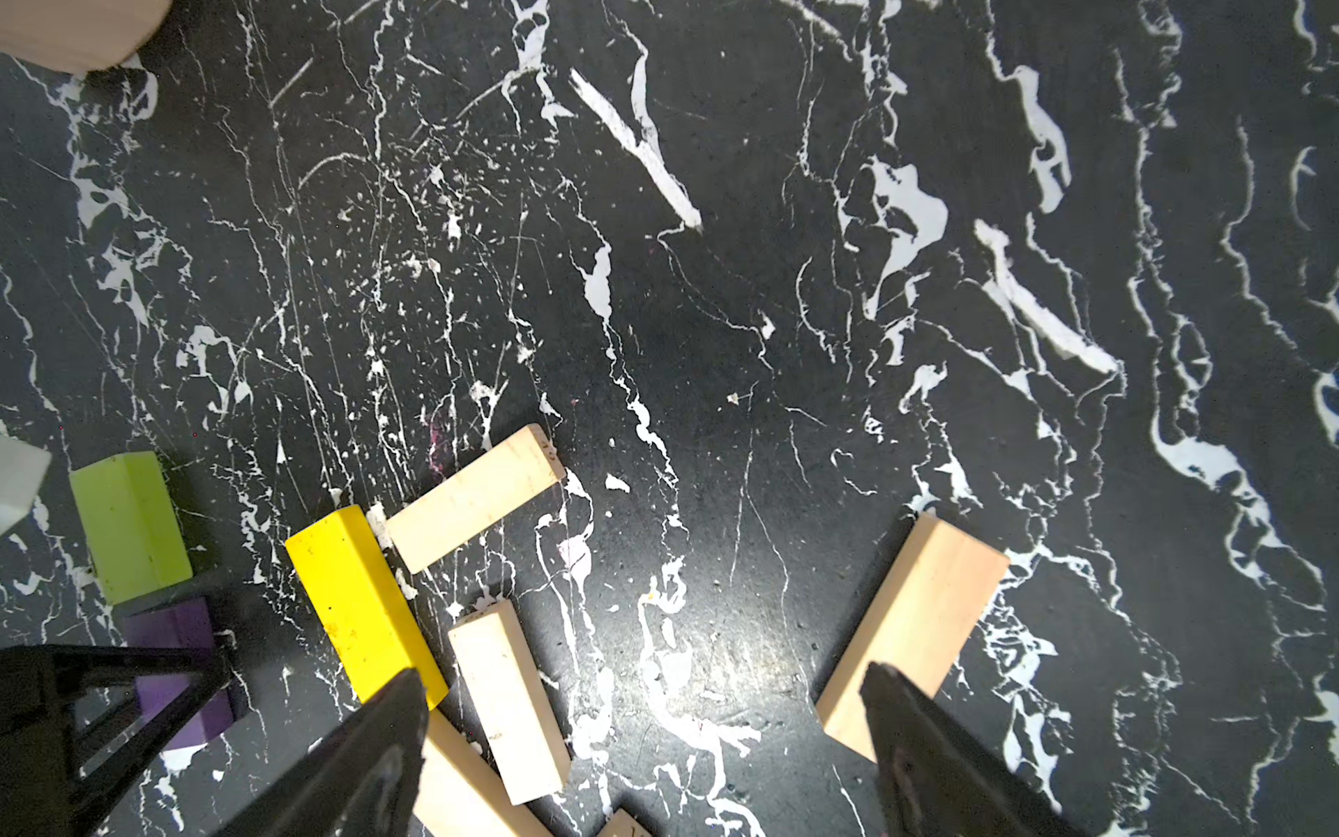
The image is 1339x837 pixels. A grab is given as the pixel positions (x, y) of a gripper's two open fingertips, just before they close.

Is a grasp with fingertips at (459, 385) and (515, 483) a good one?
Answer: No

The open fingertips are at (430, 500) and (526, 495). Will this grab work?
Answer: No

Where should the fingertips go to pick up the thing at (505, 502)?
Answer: [[453, 447], [508, 545]]

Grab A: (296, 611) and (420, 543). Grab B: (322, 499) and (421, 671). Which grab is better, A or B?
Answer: B

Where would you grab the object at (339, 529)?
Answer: [[317, 506], [409, 677]]

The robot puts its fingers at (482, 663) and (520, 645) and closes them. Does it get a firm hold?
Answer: No

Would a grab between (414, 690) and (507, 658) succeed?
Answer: No

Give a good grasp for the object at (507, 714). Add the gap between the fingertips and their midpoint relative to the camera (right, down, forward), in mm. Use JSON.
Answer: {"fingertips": [[469, 709], [563, 675]], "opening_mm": 47, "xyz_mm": [-60, 112, 208]}

